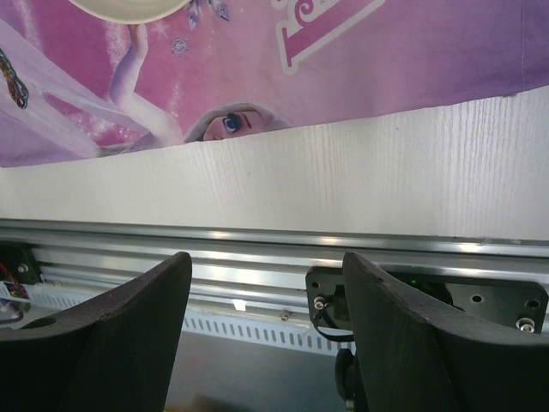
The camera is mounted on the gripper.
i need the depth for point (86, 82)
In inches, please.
Approximately 12.6 in.
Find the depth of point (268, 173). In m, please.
The camera is 0.304 m from point (268, 173).
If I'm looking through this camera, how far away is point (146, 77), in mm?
It's 296 mm away.
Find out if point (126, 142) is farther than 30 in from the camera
No.
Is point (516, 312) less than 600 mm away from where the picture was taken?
Yes.
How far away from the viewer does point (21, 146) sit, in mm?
It's roughly 385 mm from the lens.
